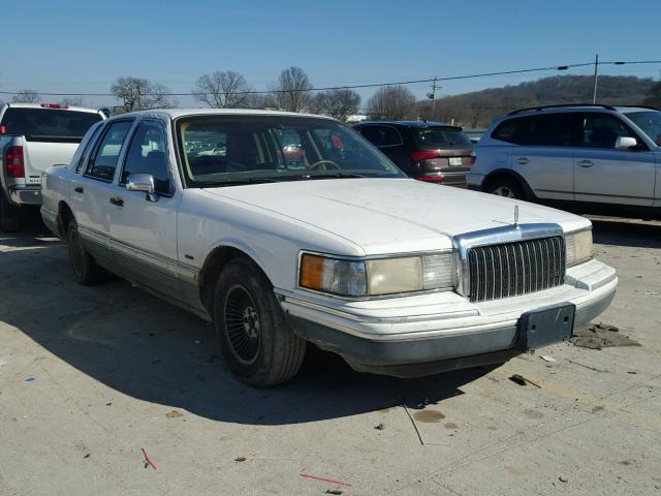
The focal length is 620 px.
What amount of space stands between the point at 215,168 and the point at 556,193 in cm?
646

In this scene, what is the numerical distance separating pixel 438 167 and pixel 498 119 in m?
1.23

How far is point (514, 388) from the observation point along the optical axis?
3.78m

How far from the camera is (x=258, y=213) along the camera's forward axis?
349 centimetres

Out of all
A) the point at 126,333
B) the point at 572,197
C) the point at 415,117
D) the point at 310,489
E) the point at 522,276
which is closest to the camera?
the point at 310,489

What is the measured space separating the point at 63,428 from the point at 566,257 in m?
2.96

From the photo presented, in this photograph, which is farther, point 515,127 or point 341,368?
point 515,127

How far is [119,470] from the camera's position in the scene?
114 inches

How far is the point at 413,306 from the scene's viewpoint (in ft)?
9.77

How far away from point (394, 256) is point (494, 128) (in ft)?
25.4

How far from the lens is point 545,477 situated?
2777 mm

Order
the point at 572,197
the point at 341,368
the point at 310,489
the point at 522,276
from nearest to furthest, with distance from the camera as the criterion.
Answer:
1. the point at 310,489
2. the point at 522,276
3. the point at 341,368
4. the point at 572,197

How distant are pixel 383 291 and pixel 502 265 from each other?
690 mm

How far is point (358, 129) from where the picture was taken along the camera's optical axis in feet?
38.6

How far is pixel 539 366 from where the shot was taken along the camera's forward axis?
4121mm

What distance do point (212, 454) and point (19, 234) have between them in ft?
26.5

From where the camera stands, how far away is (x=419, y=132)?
10516mm

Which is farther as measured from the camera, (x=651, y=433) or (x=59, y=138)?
(x=59, y=138)

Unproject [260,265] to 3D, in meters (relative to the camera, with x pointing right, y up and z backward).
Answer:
(-0.38, -0.09, -3.38)

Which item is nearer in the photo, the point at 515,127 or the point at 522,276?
the point at 522,276

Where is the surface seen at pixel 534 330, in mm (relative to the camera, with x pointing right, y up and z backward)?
(1035, -417, -3170)

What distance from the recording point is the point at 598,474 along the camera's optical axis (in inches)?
111

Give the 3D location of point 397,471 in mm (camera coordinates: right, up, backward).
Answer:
(303, -1017, -2842)
